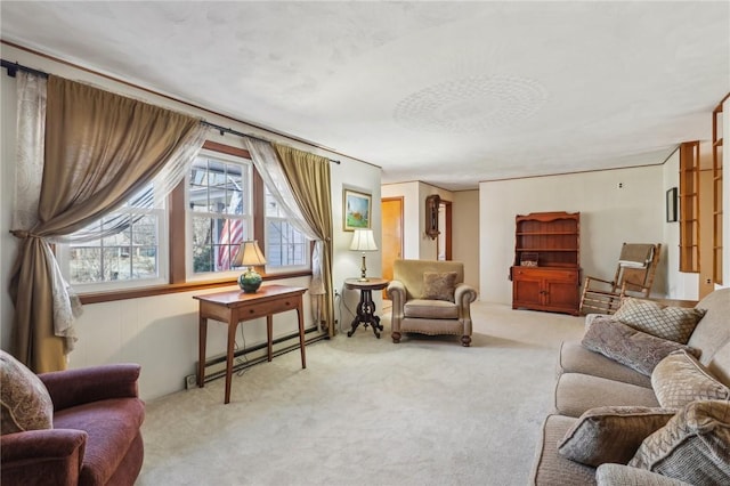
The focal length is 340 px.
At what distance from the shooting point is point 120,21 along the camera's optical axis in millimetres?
1711

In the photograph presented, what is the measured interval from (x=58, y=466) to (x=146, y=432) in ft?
3.84

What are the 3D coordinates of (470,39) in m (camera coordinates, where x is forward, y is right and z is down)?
(1.89, 0.58, -1.12)

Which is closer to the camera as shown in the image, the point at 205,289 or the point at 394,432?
the point at 394,432

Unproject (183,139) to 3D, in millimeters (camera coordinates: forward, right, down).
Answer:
(2639, -1394, -791)

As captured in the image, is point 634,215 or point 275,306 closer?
point 275,306

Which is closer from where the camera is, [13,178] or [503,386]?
[13,178]

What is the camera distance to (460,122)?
3186 millimetres

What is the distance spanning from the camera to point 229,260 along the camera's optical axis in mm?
3197

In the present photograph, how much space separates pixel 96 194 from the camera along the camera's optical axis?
218 centimetres

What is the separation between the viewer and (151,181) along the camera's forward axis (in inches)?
98.5

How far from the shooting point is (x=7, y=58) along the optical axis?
75.7 inches

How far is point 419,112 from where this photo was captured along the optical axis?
2941mm

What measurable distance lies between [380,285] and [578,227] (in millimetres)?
3469

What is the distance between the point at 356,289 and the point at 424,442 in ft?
7.72

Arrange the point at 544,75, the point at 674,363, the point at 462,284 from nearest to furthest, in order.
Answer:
the point at 674,363, the point at 544,75, the point at 462,284

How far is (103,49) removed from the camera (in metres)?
1.98

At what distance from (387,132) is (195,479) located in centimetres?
311

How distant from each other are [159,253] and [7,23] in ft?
5.04

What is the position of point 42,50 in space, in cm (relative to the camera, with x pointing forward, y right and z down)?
(200, -188, -112)

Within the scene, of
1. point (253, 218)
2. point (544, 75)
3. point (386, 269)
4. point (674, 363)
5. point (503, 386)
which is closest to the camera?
point (674, 363)

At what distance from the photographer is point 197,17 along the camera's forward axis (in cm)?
168

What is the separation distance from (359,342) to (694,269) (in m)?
3.60
